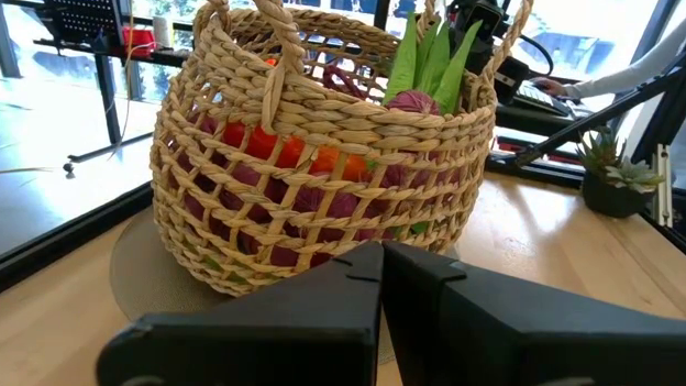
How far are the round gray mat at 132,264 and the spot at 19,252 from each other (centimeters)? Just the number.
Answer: 8.9
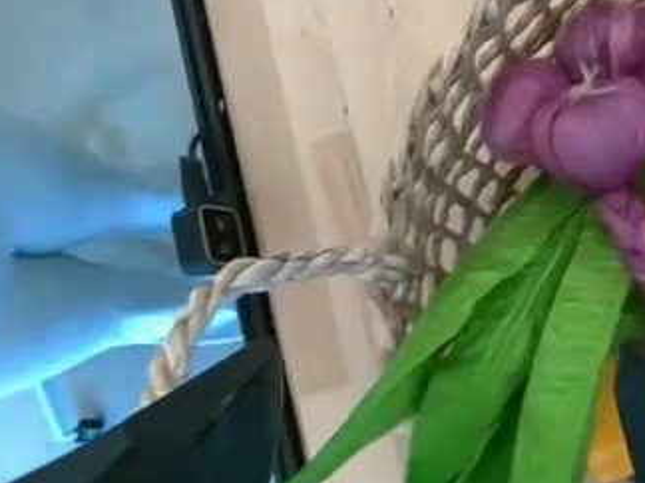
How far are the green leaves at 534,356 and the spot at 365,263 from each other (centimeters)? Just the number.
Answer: 7.7
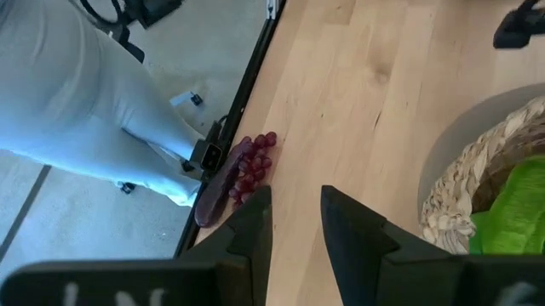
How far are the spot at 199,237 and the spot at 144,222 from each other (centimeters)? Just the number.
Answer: 118.0
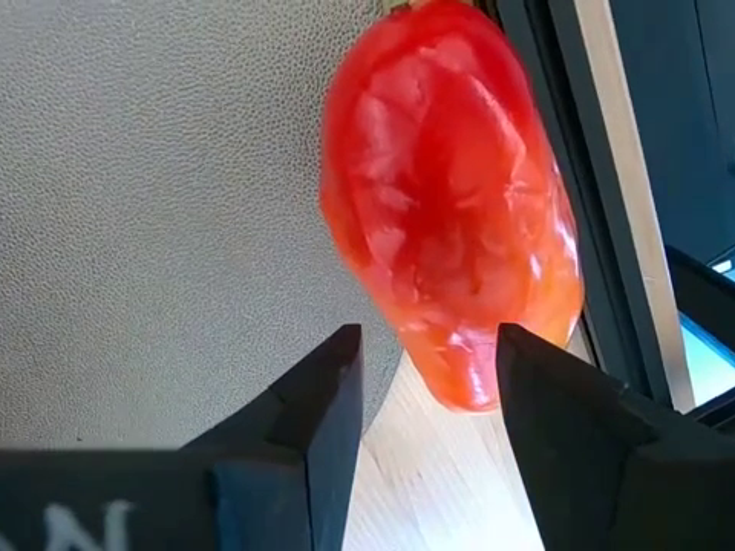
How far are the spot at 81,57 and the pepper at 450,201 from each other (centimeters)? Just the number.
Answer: 11.1
